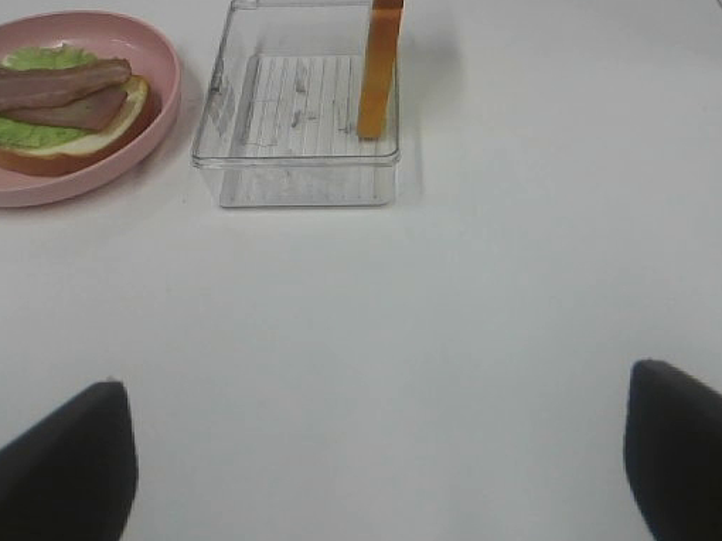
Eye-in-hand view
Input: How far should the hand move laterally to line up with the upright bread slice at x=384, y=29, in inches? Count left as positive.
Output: -0.7
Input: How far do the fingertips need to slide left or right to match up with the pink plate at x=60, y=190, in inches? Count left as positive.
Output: 7.7
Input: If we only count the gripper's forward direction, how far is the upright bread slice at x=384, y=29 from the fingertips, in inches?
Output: 14.3
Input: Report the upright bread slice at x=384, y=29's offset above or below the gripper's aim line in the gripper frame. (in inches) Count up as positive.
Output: 1.4
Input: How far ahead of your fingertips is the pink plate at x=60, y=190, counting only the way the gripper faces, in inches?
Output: 13.9
